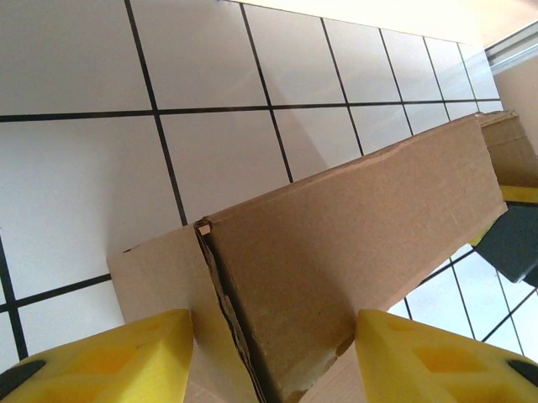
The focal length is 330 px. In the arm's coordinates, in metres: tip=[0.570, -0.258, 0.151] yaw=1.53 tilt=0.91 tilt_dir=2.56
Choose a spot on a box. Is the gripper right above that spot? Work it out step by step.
Box: pixel (275, 273)
Where the gripper would land: (272, 324)
Gap right in the image ≈ -0.008 m
Gap up in the image ≈ 0.013 m
Image right, in the arm's axes = (cos(yaw), sin(yaw)) = (cos(1.53), sin(1.53)) = (0.041, 0.999)
Image up, in the arm's axes = (-sin(yaw), cos(yaw)) = (-0.999, 0.041)
Move = gap right · image right + gap up · image up = -0.008 · (0.041, 0.999) + 0.013 · (-0.999, 0.041) = (-0.013, -0.007) m
New position = tip + move = (0.570, -0.258) + (-0.013, -0.007) = (0.557, -0.265) m
Distance to move = √((-0.013)² + (-0.007)²) = 0.015 m
Lined up (within 0.02 m)? 0.015 < 0.02, so yes
